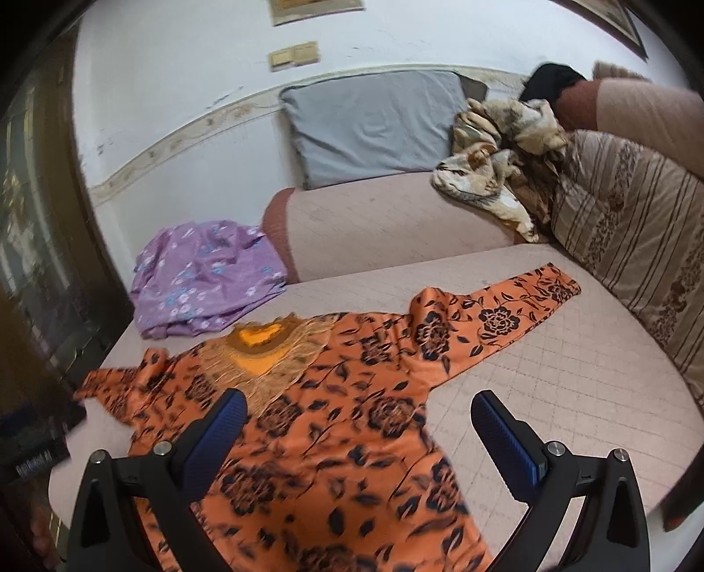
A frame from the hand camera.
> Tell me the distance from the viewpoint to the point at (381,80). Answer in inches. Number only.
24.9
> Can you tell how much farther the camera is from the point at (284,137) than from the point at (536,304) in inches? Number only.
14.1
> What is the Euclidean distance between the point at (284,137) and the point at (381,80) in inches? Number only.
15.3
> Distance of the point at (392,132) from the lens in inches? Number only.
27.7
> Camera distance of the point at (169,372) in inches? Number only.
17.3
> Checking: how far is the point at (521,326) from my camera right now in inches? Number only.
16.1
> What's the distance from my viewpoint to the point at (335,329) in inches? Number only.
18.7
